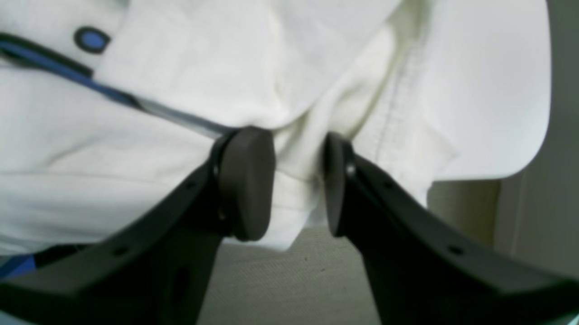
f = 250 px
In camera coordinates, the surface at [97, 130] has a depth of 0.098 m.
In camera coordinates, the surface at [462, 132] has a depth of 0.135 m.
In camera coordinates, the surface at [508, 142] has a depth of 0.146 m.
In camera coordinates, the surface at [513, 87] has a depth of 0.140 m.
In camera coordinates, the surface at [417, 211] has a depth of 0.067 m.
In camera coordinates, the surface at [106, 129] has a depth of 0.098 m.
